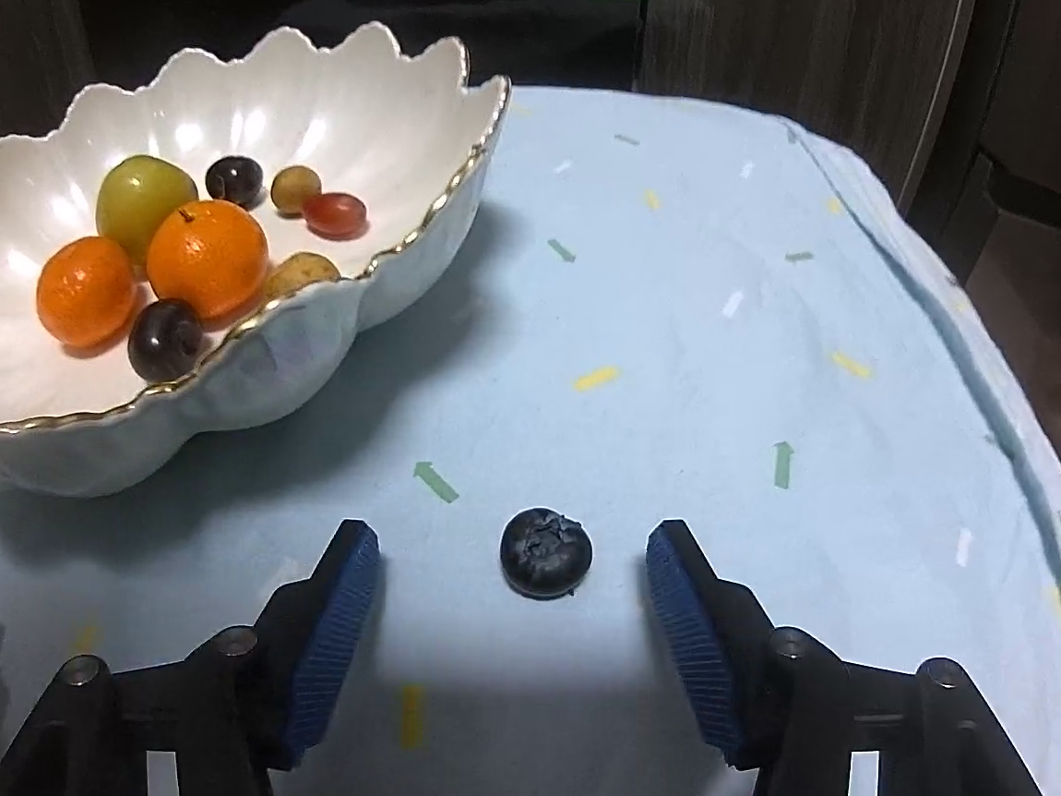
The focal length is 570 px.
* **gripper opening for the dark blueberry:** 2.1 centimeters
* **camera depth of the dark blueberry:** 12.4 centimeters
* **the cloth-covered table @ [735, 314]–the dark blueberry @ [546, 551] distance:** 11.7 centimeters
